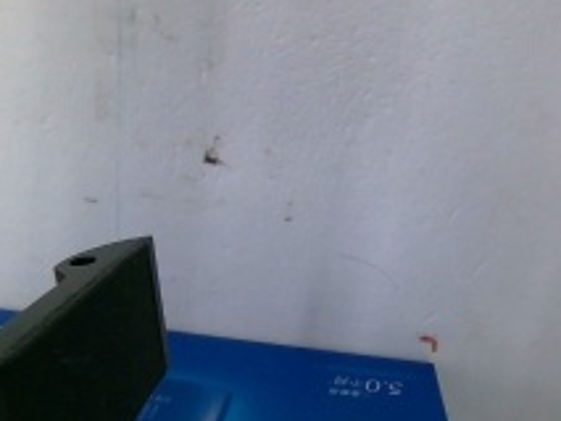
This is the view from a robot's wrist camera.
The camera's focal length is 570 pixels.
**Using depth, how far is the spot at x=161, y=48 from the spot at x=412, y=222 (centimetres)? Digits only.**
13

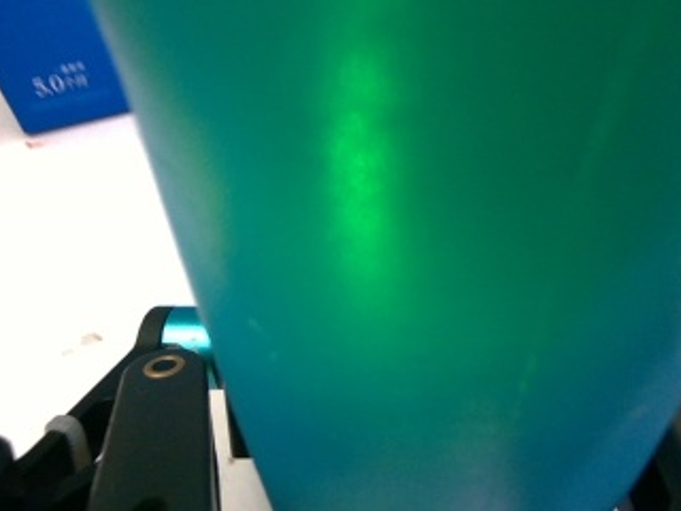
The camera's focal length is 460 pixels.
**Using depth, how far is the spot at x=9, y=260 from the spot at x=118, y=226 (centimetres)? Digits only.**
5

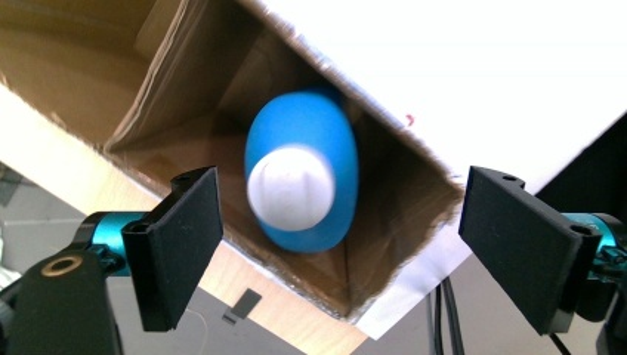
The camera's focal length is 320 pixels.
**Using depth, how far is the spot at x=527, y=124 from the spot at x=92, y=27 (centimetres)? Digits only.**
37

